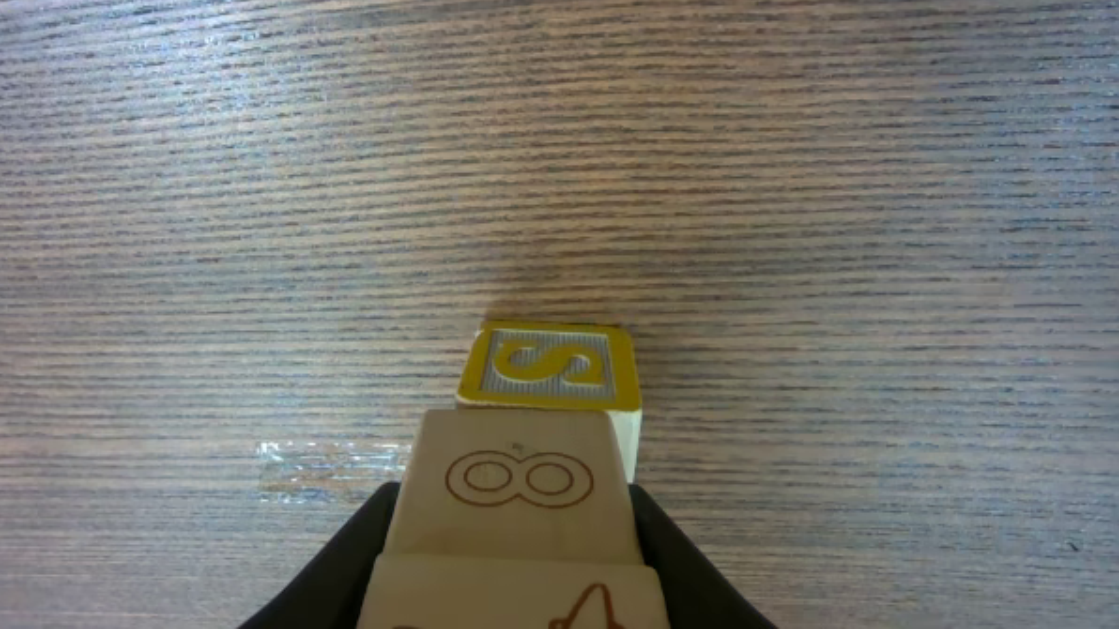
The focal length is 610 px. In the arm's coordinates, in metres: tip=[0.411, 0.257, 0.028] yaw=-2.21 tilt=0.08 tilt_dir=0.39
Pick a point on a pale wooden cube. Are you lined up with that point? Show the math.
Pale wooden cube: at (515, 494)
Spot straight below the gripper: (525, 385)
Error right in the picture ≈ 0.001 m
Error up in the picture ≈ 0.013 m (as if seen from straight overhead; perspective puts the point's pixel below the landing spot)
Picture right, in the arm's axes = (cos(yaw), sin(yaw)) = (cos(-2.21), sin(-2.21)) = (-0.597, -0.803)
Picture up, in the arm's axes = (-sin(yaw), cos(yaw)) = (0.803, -0.597)
Move = error right × picture right + error up × picture up = 0.001 × (-0.597, -0.803) + 0.013 × (0.803, -0.597) = (0.010, -0.009) m
Target = tip + move = (0.411, 0.257) + (0.010, -0.009) = (0.421, 0.248) m
Length of the move = √(0.010² + (-0.009)²) = 0.013 m
Lined up (within 0.02 m)? 0.013 < 0.02, so yes
